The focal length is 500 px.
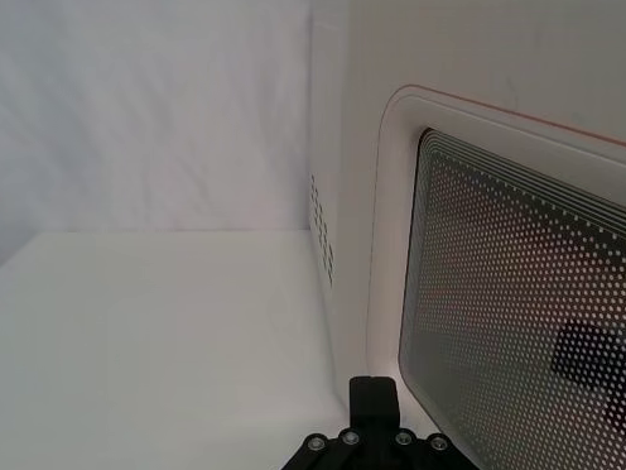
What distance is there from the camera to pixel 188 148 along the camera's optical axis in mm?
528

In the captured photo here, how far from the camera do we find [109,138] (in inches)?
20.41

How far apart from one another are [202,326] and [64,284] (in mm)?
144

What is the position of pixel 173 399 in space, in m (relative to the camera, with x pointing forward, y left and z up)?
(0.333, 0.090, -0.106)

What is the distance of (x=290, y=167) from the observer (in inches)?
21.42

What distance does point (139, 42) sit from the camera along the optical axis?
479 millimetres

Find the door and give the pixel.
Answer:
(567,339)

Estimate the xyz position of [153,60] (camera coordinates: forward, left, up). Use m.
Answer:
(0.487, 0.155, 0.170)

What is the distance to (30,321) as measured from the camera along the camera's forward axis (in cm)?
40.6

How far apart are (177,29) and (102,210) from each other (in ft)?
0.69

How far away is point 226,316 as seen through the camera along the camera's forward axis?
41.8cm

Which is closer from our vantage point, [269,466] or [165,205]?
[269,466]

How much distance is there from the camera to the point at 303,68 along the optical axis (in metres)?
0.50

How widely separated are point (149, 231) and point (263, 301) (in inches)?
7.52

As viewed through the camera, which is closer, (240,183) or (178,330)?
(178,330)

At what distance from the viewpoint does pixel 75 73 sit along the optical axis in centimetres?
48.8

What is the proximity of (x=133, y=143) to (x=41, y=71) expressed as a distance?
4.12 inches

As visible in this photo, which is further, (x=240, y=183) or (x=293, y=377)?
(x=240, y=183)
